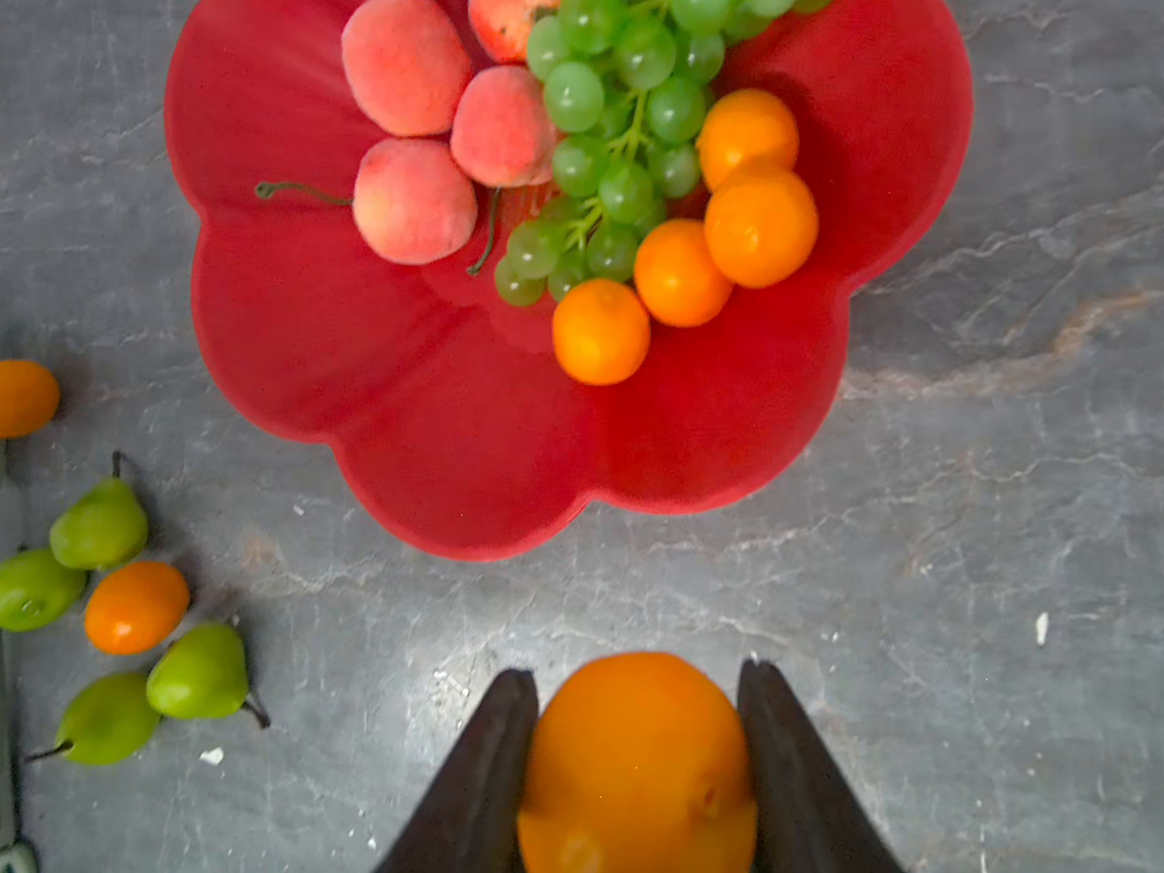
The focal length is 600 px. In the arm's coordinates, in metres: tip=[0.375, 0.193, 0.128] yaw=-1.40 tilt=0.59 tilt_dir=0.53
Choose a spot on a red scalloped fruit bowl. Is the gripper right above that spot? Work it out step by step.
Red scalloped fruit bowl: at (446, 427)
Where the gripper would land: (639, 698)
Gap right in the picture ≈ -0.087 m
Gap up in the picture ≈ 0.037 m
Picture right, in the arm's axes = (cos(yaw), sin(yaw)) = (cos(-1.40), sin(-1.40)) = (0.170, -0.985)
Picture up, in the arm's axes = (-sin(yaw), cos(yaw)) = (0.985, 0.170)
Move = gap right × picture right + gap up × picture up = -0.087 × (0.170, -0.985) + 0.037 × (0.985, 0.170) = (0.022, 0.092) m
Goal = tip + move = (0.375, 0.193) + (0.022, 0.092) = (0.397, 0.285) m
Length of the move = √(0.022² + 0.092²) = 0.095 m
Lined up (within 0.02 m)? 0.095 ≥ 0.02, so no
